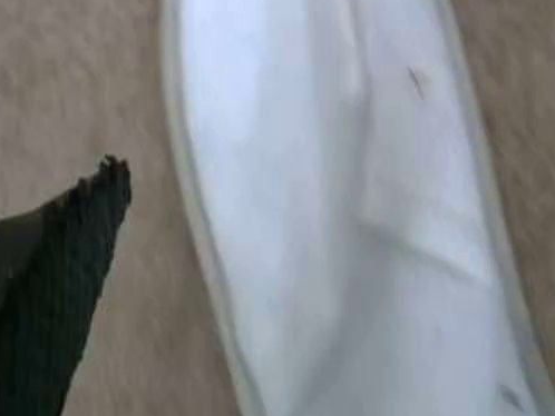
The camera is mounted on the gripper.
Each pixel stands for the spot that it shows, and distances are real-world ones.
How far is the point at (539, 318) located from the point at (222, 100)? ~5.3 inches.
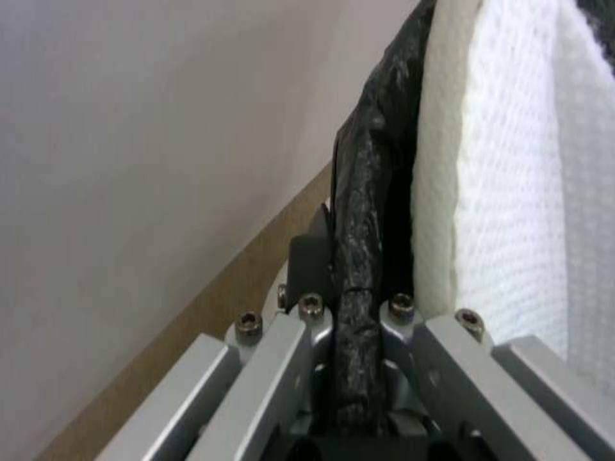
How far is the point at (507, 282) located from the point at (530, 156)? ~1.8 inches.
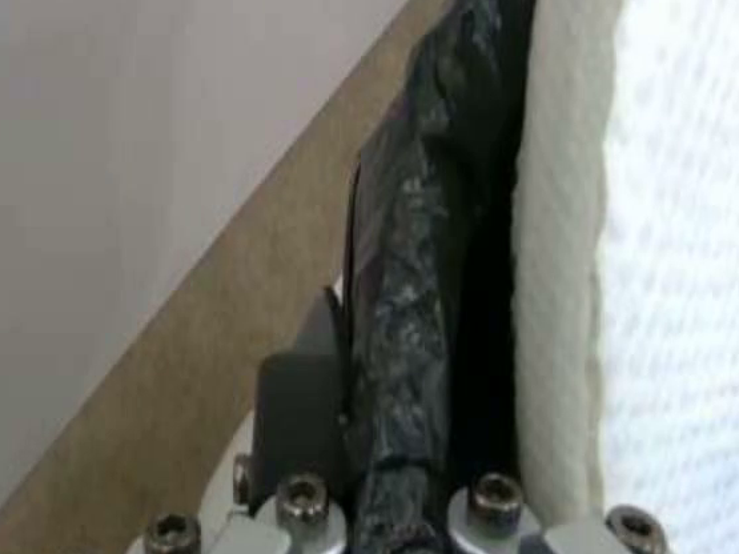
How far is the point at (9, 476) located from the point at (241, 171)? ~11.6 inches.
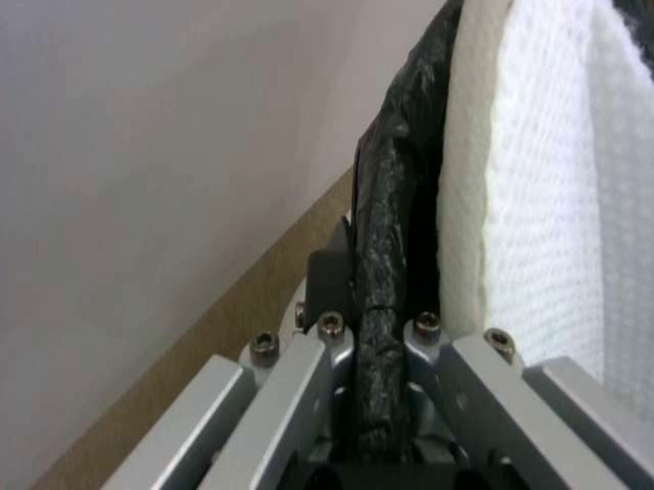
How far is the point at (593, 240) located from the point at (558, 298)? ~1.4 inches.
